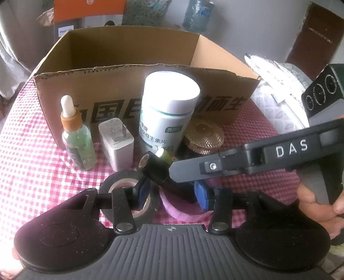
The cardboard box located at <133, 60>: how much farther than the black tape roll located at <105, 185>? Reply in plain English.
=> The additional distance from the camera to the cardboard box located at <133, 60>, beyond the black tape roll located at <105, 185>, is 154 mm.
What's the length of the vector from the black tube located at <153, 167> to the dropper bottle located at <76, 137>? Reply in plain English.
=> The black tube located at <153, 167> and the dropper bottle located at <76, 137> sit about 79 mm from each other.
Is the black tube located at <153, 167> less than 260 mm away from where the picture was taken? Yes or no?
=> yes
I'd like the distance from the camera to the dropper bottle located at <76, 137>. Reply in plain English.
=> The camera is separated from the dropper bottle located at <76, 137> by 134 mm.
